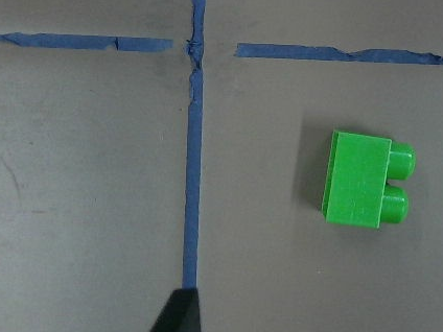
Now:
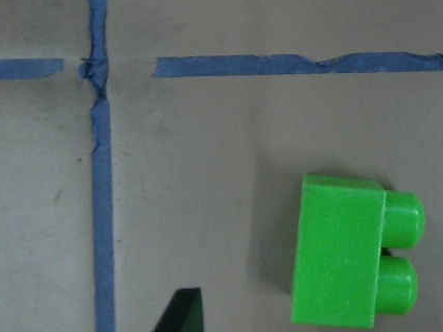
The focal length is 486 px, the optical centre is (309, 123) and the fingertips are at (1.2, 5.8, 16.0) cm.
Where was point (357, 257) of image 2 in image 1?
[370, 181]
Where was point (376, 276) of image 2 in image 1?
[382, 194]
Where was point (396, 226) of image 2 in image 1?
[396, 163]
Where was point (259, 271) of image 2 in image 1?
[300, 192]
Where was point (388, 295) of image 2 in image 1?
[388, 209]
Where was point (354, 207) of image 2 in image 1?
[370, 148]
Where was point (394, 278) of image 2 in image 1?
[393, 198]
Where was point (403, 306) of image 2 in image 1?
[398, 217]
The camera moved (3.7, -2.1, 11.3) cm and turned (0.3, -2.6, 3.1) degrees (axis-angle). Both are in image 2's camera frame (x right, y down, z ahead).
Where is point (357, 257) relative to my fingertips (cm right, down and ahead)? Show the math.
Same point in image 1: (370, 181)
Lens distortion: small
Corrected for the turn = (370, 181) rotated by (-0.3, 2.6, -3.1) degrees = (396, 180)
Shift in y = 180 − 257 = -77 px
Pixels from centre = 180 − 123 = 57 px
Depth = (focal length × move down − pixels from centre × move ahead) / shift = (486 × (-2.1) − 57 × 11.3) / (-77) = (-1020.6 − 644.1) / (-77) = -1664.7 / (-77) = 21.6 cm
Right of the camera = (x − centre x) × depth / focal length = (357 − 309) × 21.6 / 486 = 2.1 cm
Down from the camera = (y − centre y) × depth / focal length = (257 − 123) × 21.6 / 486 = 6.0 cm
Offset = (right, down, depth) − fingertips = (2.1, 6.0, 21.6) − (1.2, 5.8, 16.0) = (0.9, 0.2, 5.6) cm
Would closing now pinch that exact spot? no
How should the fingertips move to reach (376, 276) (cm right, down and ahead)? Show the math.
Same point in image 1: (382, 194)
Lens distortion: small
Corrected for the turn = (382, 194) rotated by (-0.3, 2.6, -3.1) degrees = (409, 192)
Shift in y = 192 − 276 = -84 px
Pixels from centre = 192 − 123 = 69 px
Depth = (focal length × move down − pixels from centre × move ahead) / shift = (486 × (-2.1) − 69 × 11.3) / (-84) = (-1020.6 − 779.7) / (-84) = -1800.3 / (-84) = 21.4 cm
Right of the camera = (x − centre x) × depth / focal length = (376 − 309) × 21.4 / 486 = 3.0 cm
Down from the camera = (y − centre y) × depth / focal length = (276 − 123) × 21.4 / 486 = 6.7 cm
Offset = (right, down, depth) − fingertips = (3.0, 6.7, 21.4) − (1.2, 5.8, 16.0) = (1.8, 0.9, 5.4) cm
Would closing now pinch that exact spot? no
